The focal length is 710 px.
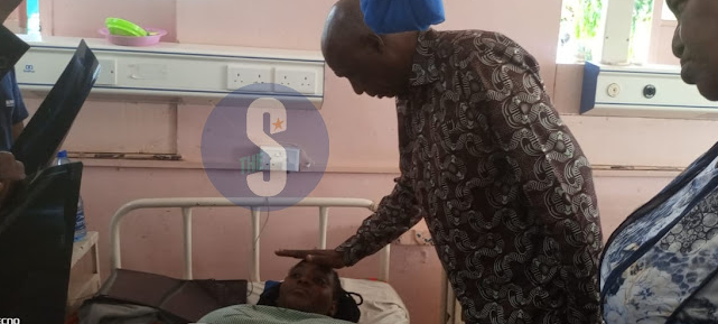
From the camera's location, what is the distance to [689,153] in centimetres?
261

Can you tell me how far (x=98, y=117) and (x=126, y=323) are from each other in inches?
28.1

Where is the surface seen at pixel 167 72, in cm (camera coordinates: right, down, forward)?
(-57, -27, 212)

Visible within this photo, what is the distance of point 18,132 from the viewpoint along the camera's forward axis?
2.62ft

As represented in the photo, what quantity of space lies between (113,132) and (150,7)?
0.42 metres

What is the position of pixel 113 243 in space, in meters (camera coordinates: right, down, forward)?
(-0.73, 0.24, 2.11)

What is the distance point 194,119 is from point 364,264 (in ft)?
2.51

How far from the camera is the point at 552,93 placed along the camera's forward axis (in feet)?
8.02

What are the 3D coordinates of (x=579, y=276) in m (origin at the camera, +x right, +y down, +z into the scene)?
(0.39, 0.20, 1.26)

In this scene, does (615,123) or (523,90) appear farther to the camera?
(615,123)

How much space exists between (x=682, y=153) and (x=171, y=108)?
1.83 metres

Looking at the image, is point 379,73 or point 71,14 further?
point 71,14

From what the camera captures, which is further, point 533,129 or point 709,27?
point 533,129

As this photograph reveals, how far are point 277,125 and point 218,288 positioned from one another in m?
0.56

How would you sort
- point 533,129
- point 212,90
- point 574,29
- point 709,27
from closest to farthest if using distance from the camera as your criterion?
point 709,27 → point 533,129 → point 212,90 → point 574,29

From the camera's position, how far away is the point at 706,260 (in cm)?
66

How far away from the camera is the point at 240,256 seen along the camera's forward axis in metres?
2.41

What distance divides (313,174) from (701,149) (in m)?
1.45

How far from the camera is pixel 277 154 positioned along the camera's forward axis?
2308 millimetres

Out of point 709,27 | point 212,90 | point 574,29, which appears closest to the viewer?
point 709,27

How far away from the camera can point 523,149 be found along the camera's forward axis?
1.22 m

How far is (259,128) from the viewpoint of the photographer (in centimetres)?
230

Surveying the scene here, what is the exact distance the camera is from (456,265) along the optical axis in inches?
55.9
